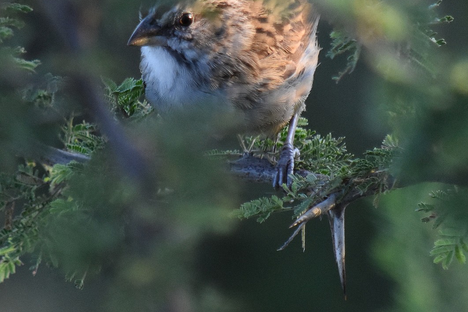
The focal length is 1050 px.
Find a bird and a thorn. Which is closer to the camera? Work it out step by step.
Bird: at (241, 34), depth ~ 37.4 cm
Thorn: at (339, 240), depth ~ 28.5 cm
Comparison: 28.5 < 37.4
Answer: thorn
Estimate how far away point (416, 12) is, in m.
0.200
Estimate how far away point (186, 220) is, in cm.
19.3
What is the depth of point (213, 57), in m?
0.361
